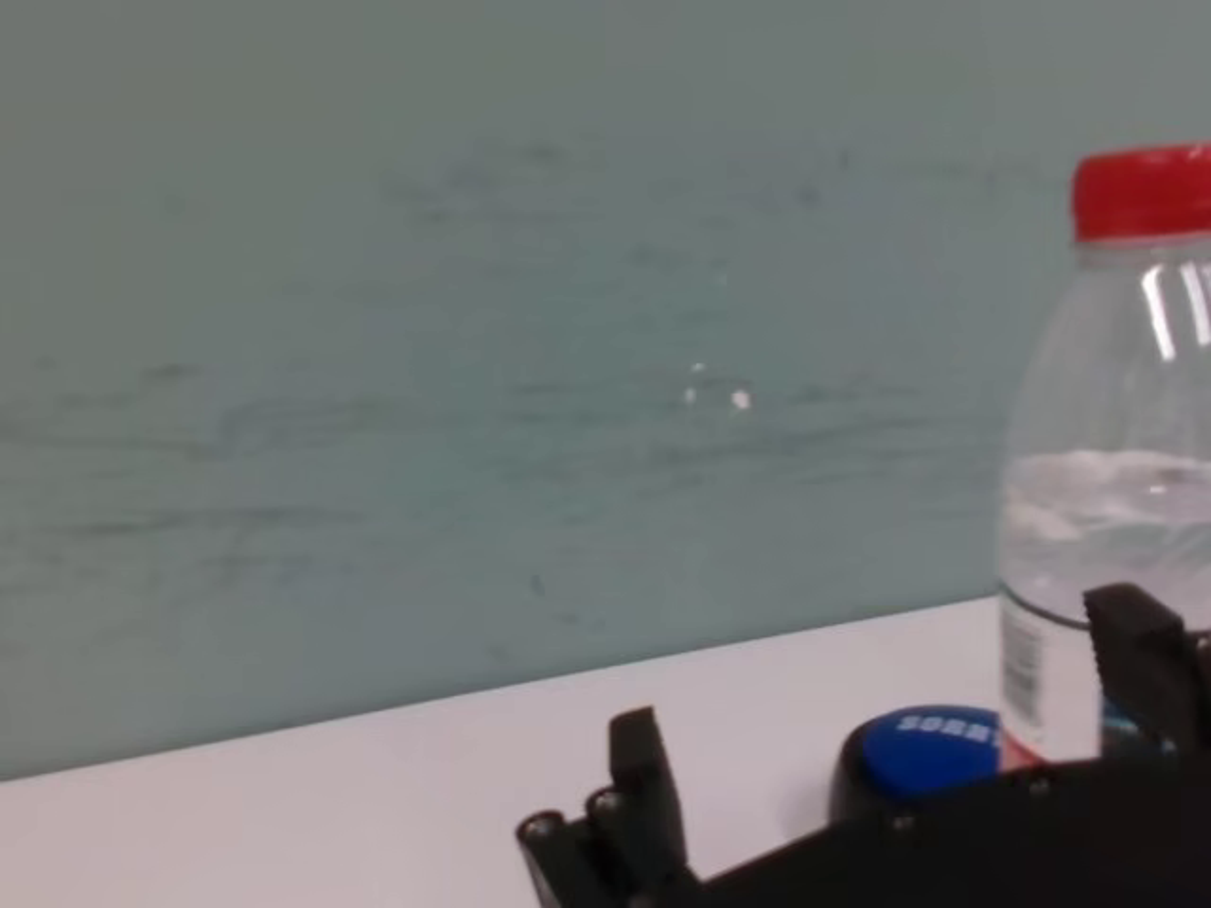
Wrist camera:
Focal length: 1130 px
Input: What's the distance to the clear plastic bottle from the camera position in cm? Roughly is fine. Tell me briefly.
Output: It's about 25 centimeters away.
